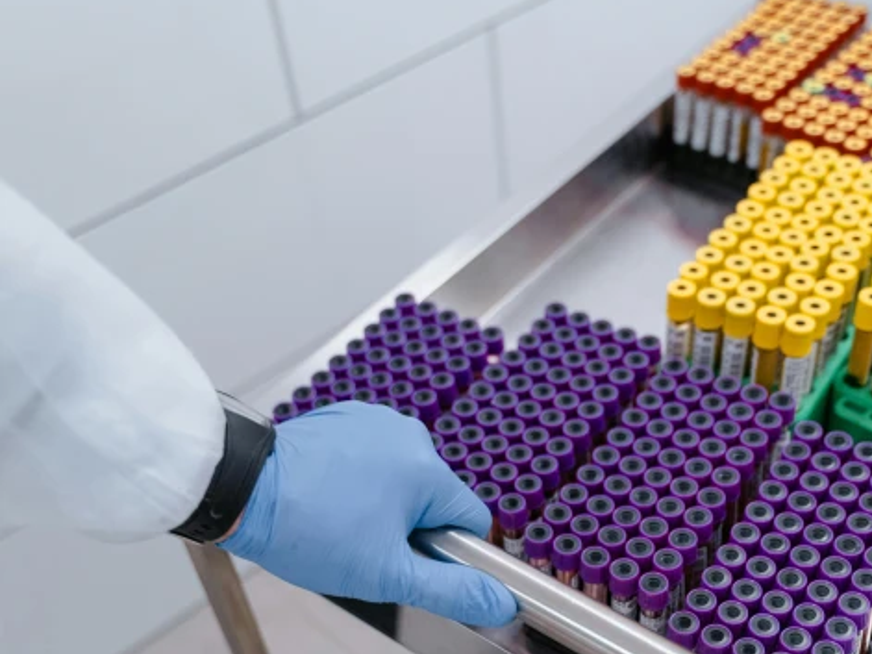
Question: Judging by the image, how wide do you think the blue nitrile glove at [365, 514] is? Give it in cm.
Answer: 11.9 centimetres

Question: For this image, determine the depth of the blue nitrile glove at [365, 514]. Give it in cm.
Answer: 89.6 centimetres

